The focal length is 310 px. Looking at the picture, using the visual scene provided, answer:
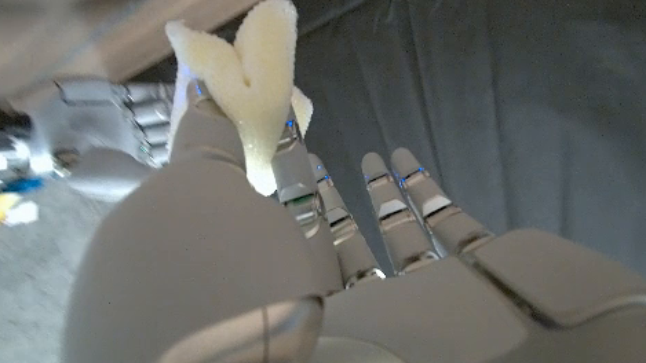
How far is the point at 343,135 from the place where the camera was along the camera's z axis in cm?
64.2

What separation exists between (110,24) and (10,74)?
0.171 m

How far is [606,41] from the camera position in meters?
0.430

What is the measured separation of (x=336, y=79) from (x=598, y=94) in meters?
0.406

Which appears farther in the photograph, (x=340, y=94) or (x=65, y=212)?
(x=65, y=212)

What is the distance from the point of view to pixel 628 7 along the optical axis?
16.22 inches

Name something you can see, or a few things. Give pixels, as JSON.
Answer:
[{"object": "sponge", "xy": [248, 70]}]

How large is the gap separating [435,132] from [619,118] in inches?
9.92

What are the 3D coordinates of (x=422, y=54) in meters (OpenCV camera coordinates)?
(0.166, -0.193, 0.527)

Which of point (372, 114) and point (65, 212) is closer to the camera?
point (372, 114)

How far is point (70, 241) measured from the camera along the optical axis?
2.505 feet

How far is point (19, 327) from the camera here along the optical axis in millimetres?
709

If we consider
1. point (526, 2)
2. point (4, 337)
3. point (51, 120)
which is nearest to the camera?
point (51, 120)

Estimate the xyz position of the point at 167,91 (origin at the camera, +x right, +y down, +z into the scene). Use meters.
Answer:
(-0.167, -0.088, 0.341)

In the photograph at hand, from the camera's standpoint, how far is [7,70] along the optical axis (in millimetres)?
441

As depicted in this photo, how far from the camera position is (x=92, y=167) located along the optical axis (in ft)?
0.864

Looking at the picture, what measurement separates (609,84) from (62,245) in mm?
1127

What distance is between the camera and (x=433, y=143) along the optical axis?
0.572 metres
